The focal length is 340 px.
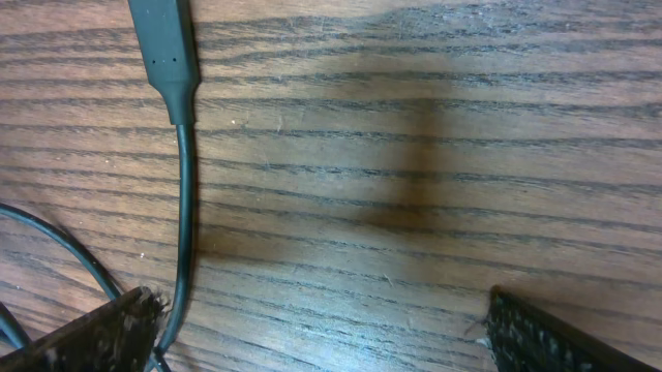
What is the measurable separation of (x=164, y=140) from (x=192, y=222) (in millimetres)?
28

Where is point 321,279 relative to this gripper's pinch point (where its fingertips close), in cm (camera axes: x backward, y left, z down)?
(-1.1, 0.2, -0.5)

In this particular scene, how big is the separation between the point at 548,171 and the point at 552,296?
0.04 m

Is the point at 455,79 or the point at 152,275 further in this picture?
the point at 152,275

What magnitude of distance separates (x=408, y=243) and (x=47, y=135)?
0.13 m

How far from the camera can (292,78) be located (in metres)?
0.10

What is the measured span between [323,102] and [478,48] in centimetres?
4.3

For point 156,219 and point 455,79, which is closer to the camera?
point 455,79

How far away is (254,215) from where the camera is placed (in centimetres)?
10.6

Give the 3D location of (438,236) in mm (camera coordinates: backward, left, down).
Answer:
(-96, -31, 15)

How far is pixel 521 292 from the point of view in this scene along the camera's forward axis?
0.09 m

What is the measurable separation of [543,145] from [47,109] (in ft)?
0.51

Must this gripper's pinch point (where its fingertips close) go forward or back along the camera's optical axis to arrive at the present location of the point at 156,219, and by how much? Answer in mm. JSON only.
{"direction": "forward", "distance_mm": 18}

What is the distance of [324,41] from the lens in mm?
92

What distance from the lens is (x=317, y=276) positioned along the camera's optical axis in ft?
0.35

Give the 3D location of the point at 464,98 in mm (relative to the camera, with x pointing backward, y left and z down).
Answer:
(-88, -36, -22)

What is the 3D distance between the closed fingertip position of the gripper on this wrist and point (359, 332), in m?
0.02

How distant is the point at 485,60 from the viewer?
8.5 cm

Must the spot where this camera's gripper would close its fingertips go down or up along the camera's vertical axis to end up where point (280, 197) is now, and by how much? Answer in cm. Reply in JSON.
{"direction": "up", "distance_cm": 3.1}

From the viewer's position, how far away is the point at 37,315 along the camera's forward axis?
133 millimetres

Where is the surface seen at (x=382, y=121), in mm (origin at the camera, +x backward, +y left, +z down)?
(-93, -15, -17)

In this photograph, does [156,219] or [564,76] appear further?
[156,219]

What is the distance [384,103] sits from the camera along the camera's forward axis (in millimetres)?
92

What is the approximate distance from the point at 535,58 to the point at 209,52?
0.290 feet

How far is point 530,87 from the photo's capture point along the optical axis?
3.31 inches
